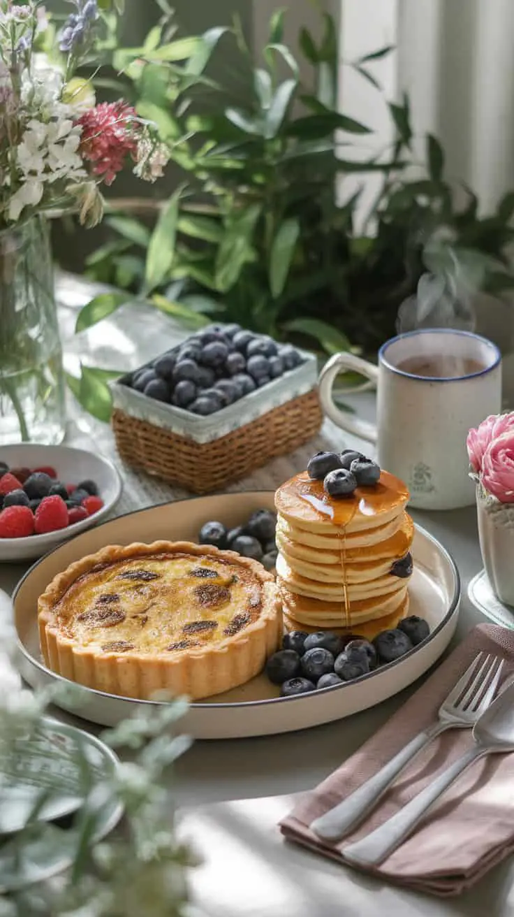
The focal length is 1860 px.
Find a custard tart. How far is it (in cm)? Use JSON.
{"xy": [159, 620], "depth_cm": 101.5}
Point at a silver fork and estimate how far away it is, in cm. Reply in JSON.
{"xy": [448, 717], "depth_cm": 97.1}
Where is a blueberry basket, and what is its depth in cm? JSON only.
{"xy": [217, 432], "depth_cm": 119.1}
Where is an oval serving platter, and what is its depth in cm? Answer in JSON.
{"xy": [258, 692], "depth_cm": 100.7}
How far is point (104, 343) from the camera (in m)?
1.447
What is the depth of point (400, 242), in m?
1.584
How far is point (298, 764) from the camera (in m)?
0.958
